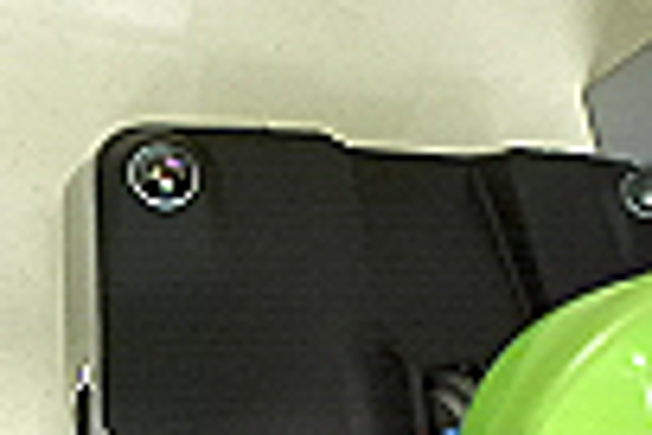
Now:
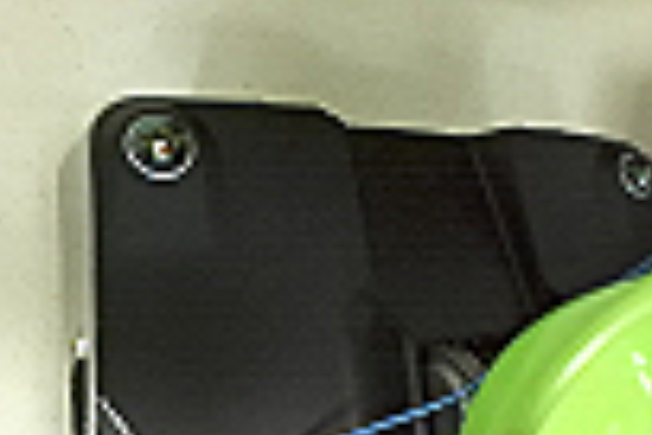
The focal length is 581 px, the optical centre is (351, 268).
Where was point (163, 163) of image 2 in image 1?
[168, 192]
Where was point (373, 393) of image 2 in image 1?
[379, 424]
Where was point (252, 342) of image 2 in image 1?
[258, 370]
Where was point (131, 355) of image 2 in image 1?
[136, 385]
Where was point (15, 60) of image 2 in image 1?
[20, 89]
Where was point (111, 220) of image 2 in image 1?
[116, 250]
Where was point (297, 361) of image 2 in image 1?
[303, 389]
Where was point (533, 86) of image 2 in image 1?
[533, 106]
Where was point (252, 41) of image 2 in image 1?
[254, 66]
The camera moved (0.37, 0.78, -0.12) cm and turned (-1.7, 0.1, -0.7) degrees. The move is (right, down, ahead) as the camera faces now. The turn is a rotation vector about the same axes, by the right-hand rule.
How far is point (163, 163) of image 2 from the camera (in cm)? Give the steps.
Same point in image 1: (168, 192)
Lens distortion: small
With the camera's turn undone = (168, 192) rotated by (1.7, -0.1, 0.7) degrees = (167, 172)
Parallax in y = 172 − 163 = 9 px, too small to triangulate
Depth ≈ 46.9 cm
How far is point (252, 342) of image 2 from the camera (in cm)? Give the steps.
Same point in image 1: (258, 370)
Lens distortion: small
With the camera's turn undone = (258, 370) rotated by (1.7, -0.1, 0.7) degrees = (256, 351)
Parallax in y = 351 − 342 = 9 px, too small to triangulate
Depth ≈ 45.2 cm
